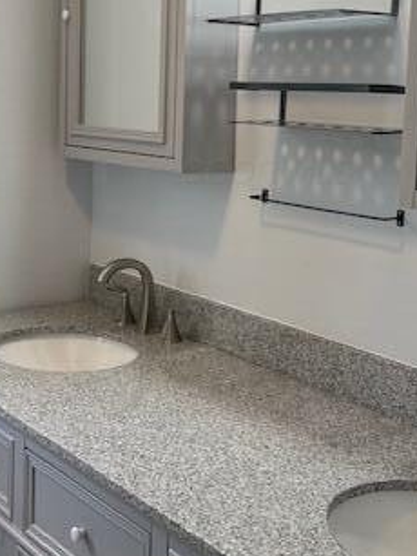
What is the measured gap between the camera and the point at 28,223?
247cm

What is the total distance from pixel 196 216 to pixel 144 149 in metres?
0.24

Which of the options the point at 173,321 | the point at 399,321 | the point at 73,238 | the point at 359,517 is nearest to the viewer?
the point at 359,517

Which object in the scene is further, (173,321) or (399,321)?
(173,321)

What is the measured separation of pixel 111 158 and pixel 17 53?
1.52 feet

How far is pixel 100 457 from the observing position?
4.83 ft

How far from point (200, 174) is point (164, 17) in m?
0.39

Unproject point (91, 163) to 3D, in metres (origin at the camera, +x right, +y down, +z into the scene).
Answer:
(-0.35, -0.35, 2.56)

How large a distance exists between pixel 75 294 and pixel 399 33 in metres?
1.37

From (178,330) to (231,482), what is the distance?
0.85 metres

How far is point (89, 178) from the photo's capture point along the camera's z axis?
8.42ft

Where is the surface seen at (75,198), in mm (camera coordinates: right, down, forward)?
(-397, -241, 2551)

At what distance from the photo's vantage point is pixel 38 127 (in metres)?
2.44

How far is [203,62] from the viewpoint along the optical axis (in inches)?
76.1

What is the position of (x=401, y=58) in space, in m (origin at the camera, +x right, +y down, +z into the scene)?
(0.38, -0.43, 1.62)

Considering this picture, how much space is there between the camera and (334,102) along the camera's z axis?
1766mm

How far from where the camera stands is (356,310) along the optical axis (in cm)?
177

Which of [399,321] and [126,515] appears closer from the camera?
[126,515]

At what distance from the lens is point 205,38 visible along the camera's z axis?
1.92 meters

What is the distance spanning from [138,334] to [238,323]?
13.0 inches

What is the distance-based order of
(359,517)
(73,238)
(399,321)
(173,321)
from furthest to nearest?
(73,238) → (173,321) → (399,321) → (359,517)

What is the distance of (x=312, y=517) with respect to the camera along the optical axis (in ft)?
4.20

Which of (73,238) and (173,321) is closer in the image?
(173,321)
